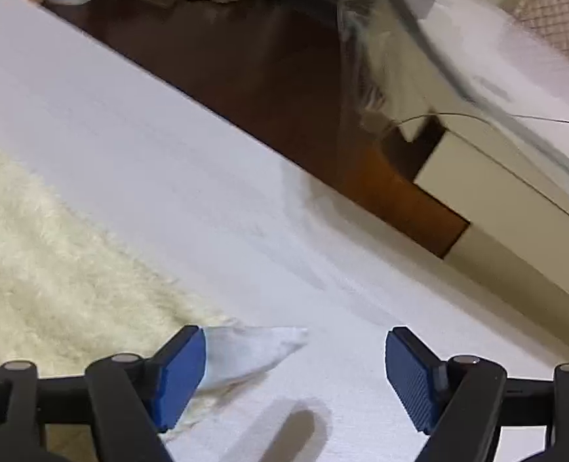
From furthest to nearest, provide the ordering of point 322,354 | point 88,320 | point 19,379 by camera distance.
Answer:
point 322,354 > point 88,320 > point 19,379

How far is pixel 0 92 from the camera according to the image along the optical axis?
8.86 inches

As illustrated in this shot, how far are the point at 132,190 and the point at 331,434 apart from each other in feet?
0.442

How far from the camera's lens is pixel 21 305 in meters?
0.148

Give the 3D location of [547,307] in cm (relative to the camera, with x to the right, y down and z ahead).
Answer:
(16.7, 4.9, 27.6)

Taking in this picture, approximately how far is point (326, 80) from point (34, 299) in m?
2.086

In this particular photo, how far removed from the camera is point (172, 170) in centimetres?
23.4

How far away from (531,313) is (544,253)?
0.143 feet

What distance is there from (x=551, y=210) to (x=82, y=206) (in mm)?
238

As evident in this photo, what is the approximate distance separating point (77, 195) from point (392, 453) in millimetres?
165

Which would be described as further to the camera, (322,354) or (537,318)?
(537,318)

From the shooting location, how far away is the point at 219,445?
0.144 meters

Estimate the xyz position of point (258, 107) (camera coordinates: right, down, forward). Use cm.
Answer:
(-9.3, -43.7, 168.6)

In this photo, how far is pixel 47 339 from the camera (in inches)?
5.67

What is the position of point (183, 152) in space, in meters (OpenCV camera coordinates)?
(-0.052, -0.041, 0.249)

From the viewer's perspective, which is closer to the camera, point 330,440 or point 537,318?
point 330,440

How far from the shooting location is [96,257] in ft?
0.579

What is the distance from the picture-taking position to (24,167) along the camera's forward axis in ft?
0.640

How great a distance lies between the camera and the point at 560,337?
270mm

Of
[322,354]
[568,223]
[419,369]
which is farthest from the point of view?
[568,223]

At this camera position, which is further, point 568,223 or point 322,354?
point 568,223

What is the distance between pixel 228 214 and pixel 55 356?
0.359ft

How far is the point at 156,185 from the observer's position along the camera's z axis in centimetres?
22.2
